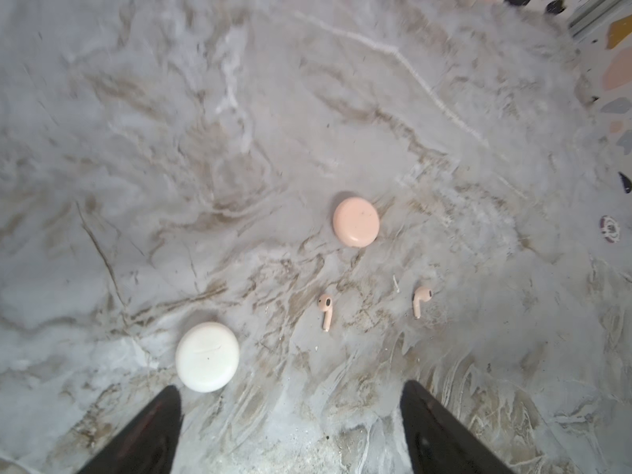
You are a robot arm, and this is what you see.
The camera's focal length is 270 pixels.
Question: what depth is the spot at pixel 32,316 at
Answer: about 0.175m

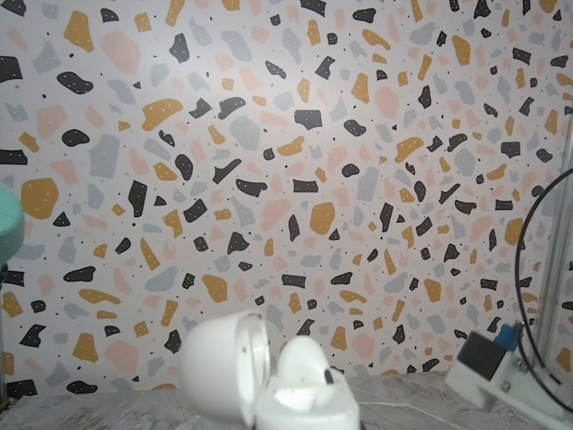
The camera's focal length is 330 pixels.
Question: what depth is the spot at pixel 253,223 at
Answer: about 0.673m

